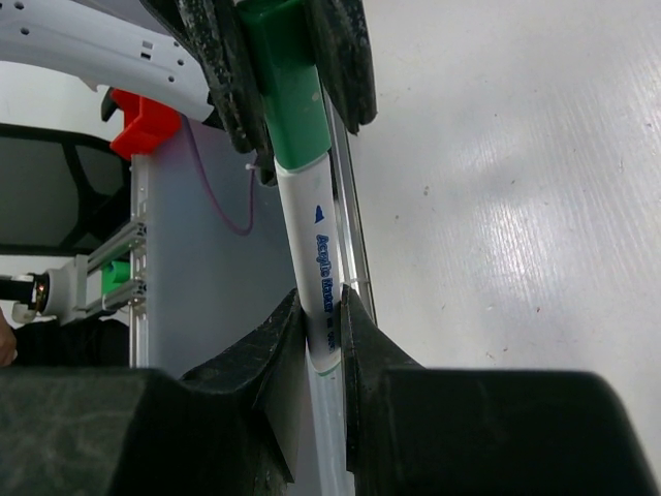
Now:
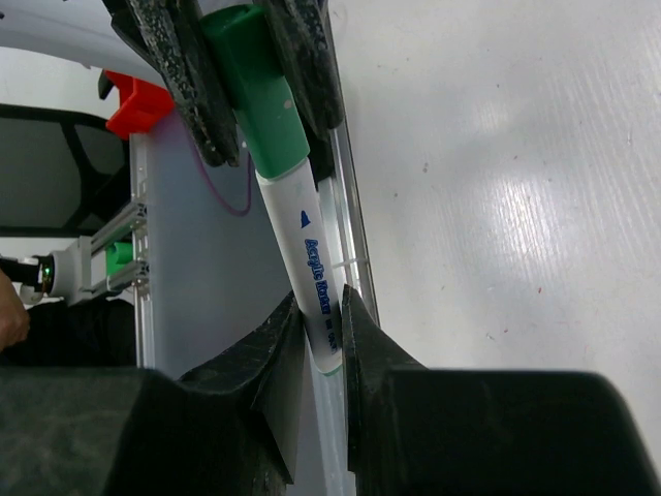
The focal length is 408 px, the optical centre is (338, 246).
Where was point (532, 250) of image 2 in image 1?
[530, 271]
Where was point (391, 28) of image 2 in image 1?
[394, 59]
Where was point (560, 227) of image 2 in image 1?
[556, 249]
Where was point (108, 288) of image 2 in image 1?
[104, 307]
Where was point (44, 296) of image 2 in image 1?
[37, 314]
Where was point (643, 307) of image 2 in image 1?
[638, 326]
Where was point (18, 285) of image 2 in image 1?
[10, 304]
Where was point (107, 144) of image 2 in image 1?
[107, 165]
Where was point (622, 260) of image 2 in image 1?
[616, 281]
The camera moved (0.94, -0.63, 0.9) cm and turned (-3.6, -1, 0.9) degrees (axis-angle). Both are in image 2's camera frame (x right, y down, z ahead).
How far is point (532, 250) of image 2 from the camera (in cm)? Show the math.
Same point in image 1: (530, 271)
Lens distortion: small
Corrected for the turn = (530, 271) rotated by (3.6, 1, -0.9) degrees = (539, 242)
Disparity in y = 242 − 250 = -8 px, too small to triangulate
Depth ≈ 31.6 cm
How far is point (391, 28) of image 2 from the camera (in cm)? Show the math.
Same point in image 1: (394, 59)
Lens distortion: small
Corrected for the turn = (394, 59) rotated by (3.6, 1, -0.9) degrees = (400, 26)
Disparity in x = 400 − 391 = 9 px, too small to triangulate
Depth ≈ 43.1 cm
